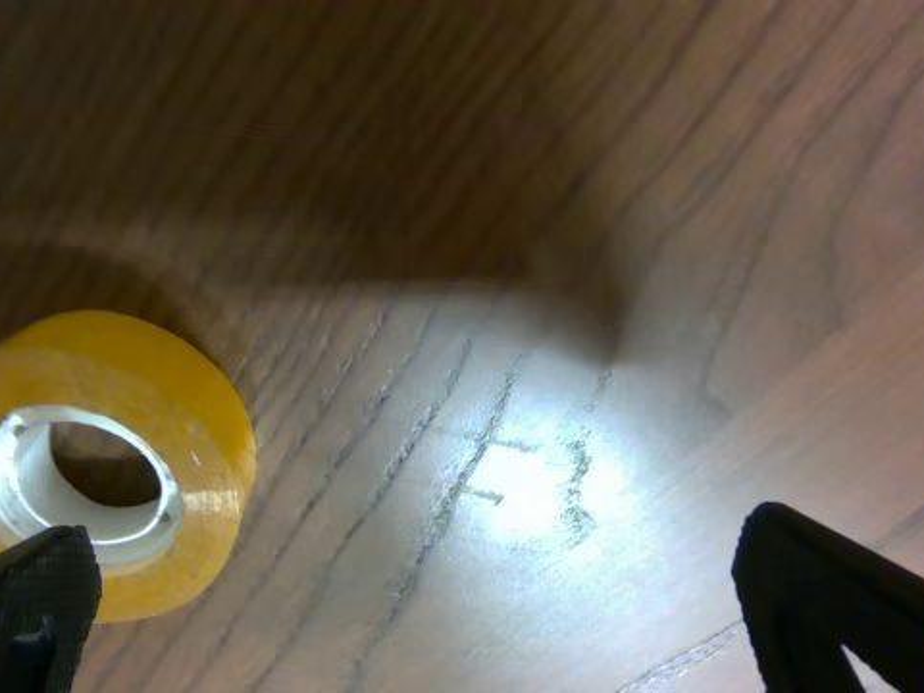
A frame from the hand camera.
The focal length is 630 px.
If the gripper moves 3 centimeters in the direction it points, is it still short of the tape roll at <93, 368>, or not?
nope

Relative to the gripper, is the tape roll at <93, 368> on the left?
yep

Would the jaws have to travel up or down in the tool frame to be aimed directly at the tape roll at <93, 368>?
up

